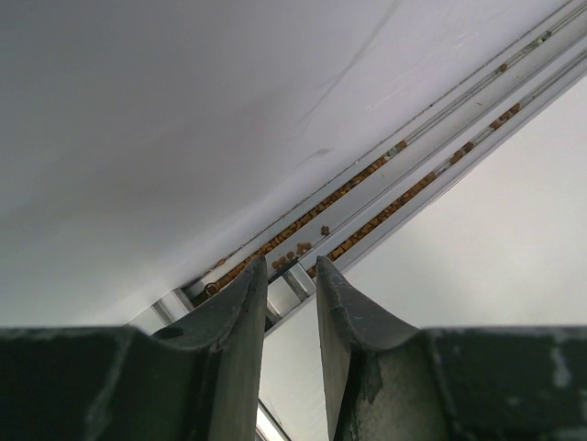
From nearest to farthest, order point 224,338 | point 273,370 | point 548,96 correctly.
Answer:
point 224,338 < point 273,370 < point 548,96

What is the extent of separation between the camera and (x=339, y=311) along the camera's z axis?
88mm

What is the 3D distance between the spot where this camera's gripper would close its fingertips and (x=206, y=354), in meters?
0.10

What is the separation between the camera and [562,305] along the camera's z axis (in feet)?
1.04

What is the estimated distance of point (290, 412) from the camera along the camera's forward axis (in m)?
0.28

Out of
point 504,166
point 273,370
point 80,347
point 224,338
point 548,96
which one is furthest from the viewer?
point 548,96

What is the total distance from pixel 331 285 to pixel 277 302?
0.643 ft

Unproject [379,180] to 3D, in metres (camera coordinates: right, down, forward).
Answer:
(0.083, -0.040, 0.355)

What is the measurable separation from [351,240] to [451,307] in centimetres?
10.2

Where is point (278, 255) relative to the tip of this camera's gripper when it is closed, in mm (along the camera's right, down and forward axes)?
(-14, 14, 183)

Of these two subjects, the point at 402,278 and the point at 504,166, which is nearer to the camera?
the point at 402,278

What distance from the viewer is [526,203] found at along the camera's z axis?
12.79 inches

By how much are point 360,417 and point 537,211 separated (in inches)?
13.33

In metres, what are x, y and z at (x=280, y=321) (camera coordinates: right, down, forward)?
(-0.013, 0.081, 0.290)

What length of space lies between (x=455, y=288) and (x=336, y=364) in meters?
0.26

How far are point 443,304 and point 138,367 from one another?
308 mm

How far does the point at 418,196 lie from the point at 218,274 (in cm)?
19.6

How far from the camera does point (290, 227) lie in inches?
13.33

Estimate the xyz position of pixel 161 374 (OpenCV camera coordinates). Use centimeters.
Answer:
(-1.6, 1.8, 4.1)

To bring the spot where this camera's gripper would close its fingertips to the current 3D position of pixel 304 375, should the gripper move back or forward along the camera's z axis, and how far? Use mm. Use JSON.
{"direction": "forward", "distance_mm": 132}

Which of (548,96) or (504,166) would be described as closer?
(504,166)

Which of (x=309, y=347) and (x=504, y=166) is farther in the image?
(x=504, y=166)

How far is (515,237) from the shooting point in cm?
31.9

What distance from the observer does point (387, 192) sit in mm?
330

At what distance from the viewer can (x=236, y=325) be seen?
0.08 m

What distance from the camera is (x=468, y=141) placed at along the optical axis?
1.143 feet

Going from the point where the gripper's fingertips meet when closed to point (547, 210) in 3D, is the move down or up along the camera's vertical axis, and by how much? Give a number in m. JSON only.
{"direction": "up", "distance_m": 0.028}
